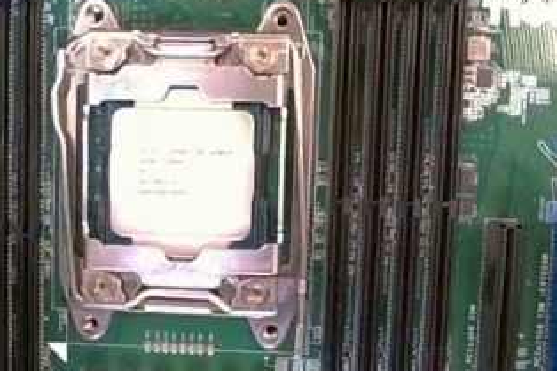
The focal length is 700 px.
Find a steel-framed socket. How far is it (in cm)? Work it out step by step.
Location: (80, 187)
Edge pixels: (59, 172), (314, 177)
Size in the image = sqrt((314 - 59)^2 + (177 - 172)^2) = 255 px
True size: about 7.6 cm
Distance = focal length * true size / size in the image = 700 * 7.6 / 255 = 20.9 cm
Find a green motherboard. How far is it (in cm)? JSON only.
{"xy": [541, 98], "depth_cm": 20.4}
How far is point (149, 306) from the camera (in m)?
0.21
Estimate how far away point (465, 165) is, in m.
0.21
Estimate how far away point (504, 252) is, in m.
0.20
